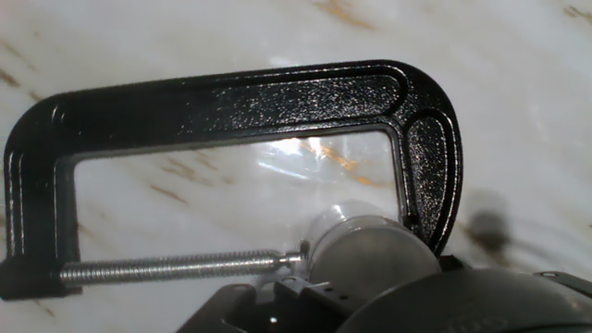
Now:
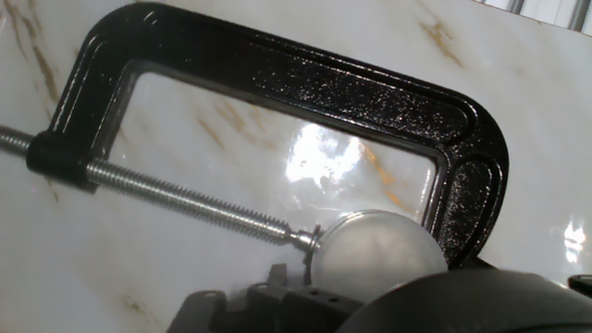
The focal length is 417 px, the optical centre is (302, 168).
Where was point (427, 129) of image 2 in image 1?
[365, 106]
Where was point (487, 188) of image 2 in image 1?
[442, 138]
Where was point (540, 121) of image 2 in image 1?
[468, 52]
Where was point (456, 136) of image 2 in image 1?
[394, 102]
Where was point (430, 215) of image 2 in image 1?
[401, 184]
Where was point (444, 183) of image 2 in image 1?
[400, 152]
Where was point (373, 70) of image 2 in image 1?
[291, 72]
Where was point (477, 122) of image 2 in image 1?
[408, 81]
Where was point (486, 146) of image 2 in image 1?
[425, 100]
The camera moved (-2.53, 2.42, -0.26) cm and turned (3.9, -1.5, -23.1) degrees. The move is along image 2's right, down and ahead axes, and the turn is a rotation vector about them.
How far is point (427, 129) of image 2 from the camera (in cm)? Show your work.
In image 1: (365, 106)
Lens distortion: small
With the camera's turn undone = (365, 106) rotated by (-3.9, 1.5, 23.1) degrees = (389, 166)
Disparity in x = 389 - 427 = -38 px
Pixels from centre = 389 - 302 = 87 px
Depth = (focal length * move right - pixels from centre * move ahead) / disparity = (417 * (-2.53) - 87 * (-0.26)) / (-38) = (-1055.01 - (-22.62)) / (-38) = -1032.39 / (-38) = 27.2 cm
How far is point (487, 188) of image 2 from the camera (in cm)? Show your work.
In image 1: (442, 138)
Lens distortion: small
With the camera's turn undone = (442, 138) rotated by (-3.9, 1.5, 23.1) degrees = (449, 226)
Disparity in x = 449 - 487 = -38 px
Pixels from centre = 449 - 302 = 147 px
Depth = (focal length * move right - pixels from centre * move ahead) / disparity = (417 * (-2.53) - 147 * (-0.26)) / (-38) = (-1055.01 - (-38.22)) / (-38) = -1016.79 / (-38) = 26.8 cm
